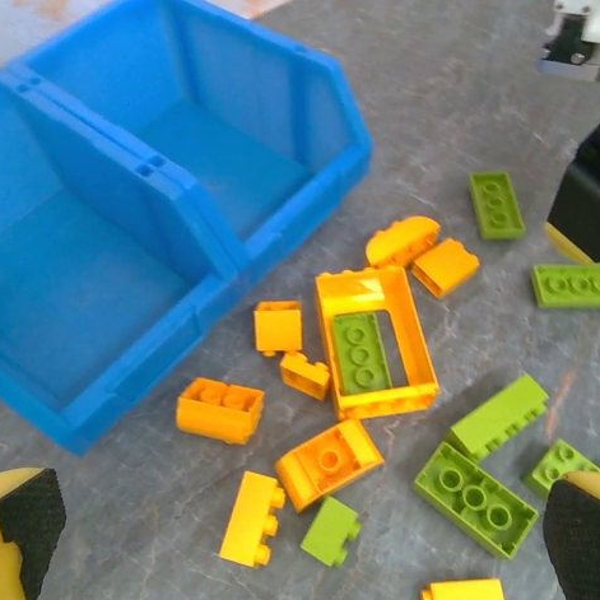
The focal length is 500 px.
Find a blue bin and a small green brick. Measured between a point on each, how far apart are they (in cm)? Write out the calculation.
Blue bin: at (94, 200), depth ≈ 41.6 cm
Small green brick: at (562, 285), depth ≈ 37.0 cm
Gap in the image plane ≈ 37.3 cm
Depth gap = 41.6 − 37.0 = 4.6 cm
Distance = √(gap in the image plane² + depth gap²) = √(37.3² + 4.6²) = 37.6 cm
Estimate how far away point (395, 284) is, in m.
0.367
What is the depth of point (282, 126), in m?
0.434
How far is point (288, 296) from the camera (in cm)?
39.0
